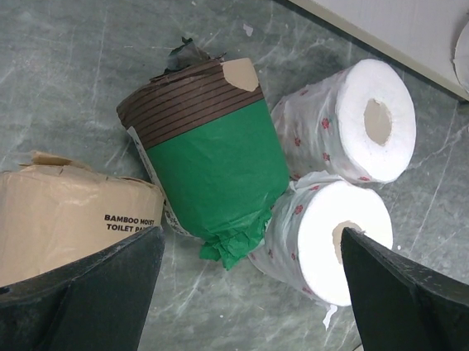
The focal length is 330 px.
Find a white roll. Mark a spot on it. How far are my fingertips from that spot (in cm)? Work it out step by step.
Where the fingertips would meet: pixel (266, 235), depth ~ 14.9 cm
White roll: pixel (300, 254), depth ~ 25.9 cm
Forward = object depth - fingertip depth = 25.9 - 14.9 = 11.0 cm
Right of the fingertips ~ 2.8 cm
Down from the fingertips ~ 2.9 cm
Distance = sqrt(forward**2 + right**2 + down**2) = sqrt(11.0**2 + 2.8**2 + 2.9**2) = 11.7 cm
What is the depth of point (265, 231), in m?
0.284
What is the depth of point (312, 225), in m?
0.263
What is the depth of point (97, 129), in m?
0.289
